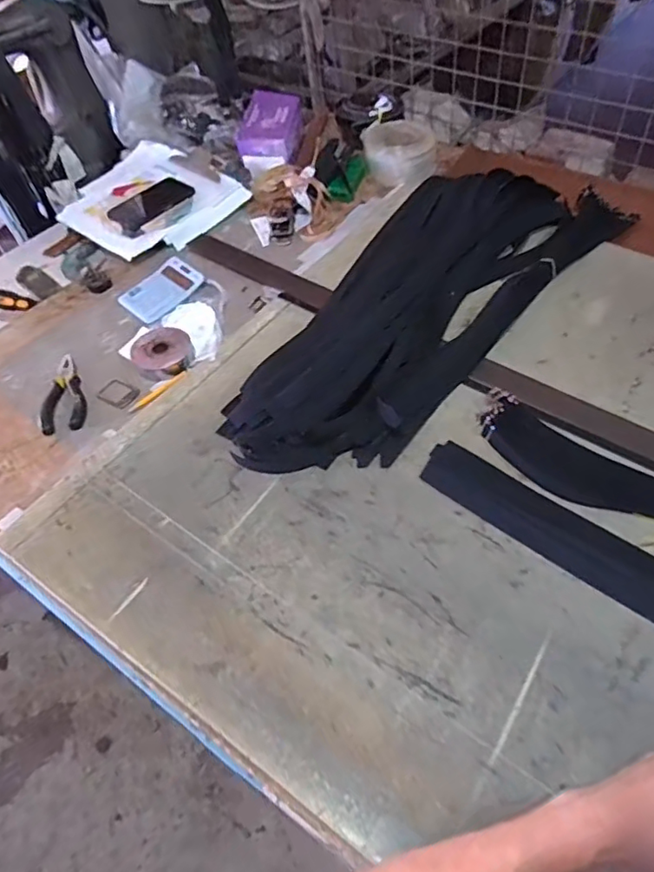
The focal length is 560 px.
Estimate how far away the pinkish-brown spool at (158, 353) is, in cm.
92.0
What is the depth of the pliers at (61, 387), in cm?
87.9
